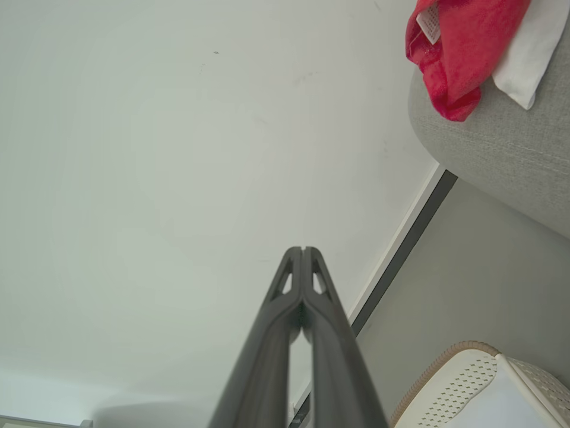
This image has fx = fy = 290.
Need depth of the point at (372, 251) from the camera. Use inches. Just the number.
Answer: 29.3
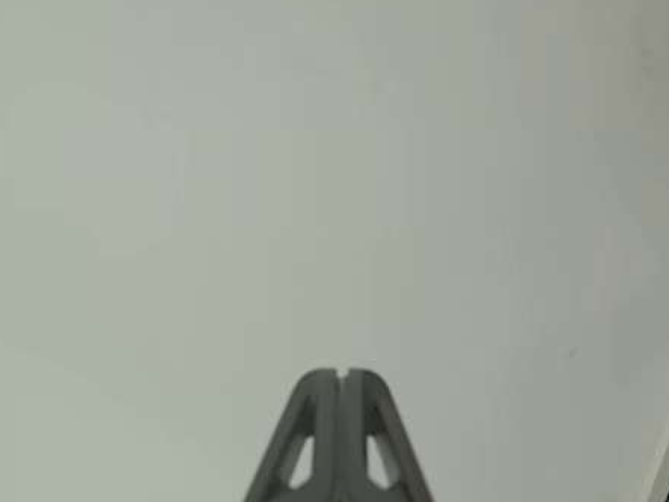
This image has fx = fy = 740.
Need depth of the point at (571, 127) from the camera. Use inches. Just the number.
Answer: 25.0
